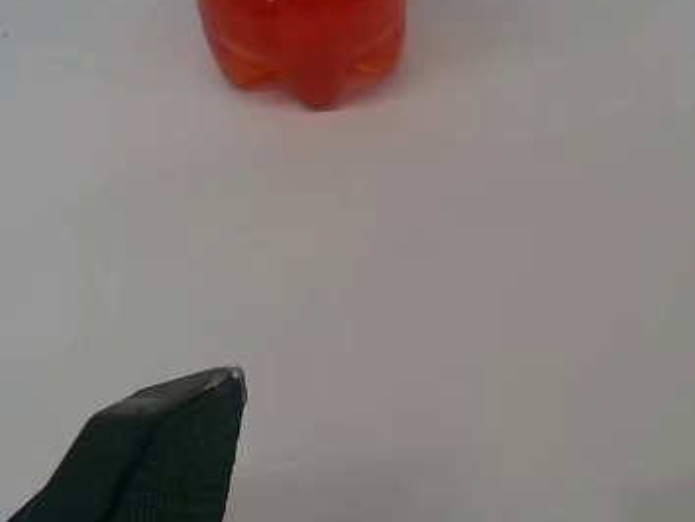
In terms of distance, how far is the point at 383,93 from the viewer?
22.7cm

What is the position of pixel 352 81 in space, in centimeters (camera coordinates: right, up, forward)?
(0.2, 5.0, 22.5)

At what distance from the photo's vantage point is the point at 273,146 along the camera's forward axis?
21.3cm

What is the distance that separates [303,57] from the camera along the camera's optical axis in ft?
0.710

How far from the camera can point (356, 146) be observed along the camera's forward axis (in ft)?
0.694

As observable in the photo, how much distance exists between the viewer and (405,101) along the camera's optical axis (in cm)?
22.4

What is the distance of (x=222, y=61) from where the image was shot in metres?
0.231

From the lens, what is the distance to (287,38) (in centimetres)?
21.3

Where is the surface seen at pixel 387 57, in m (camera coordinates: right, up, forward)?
(0.012, 0.058, 0.228)

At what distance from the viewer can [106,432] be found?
7.6 cm

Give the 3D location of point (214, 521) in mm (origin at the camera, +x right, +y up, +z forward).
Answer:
(-15, -30, 90)

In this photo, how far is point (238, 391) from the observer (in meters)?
0.101
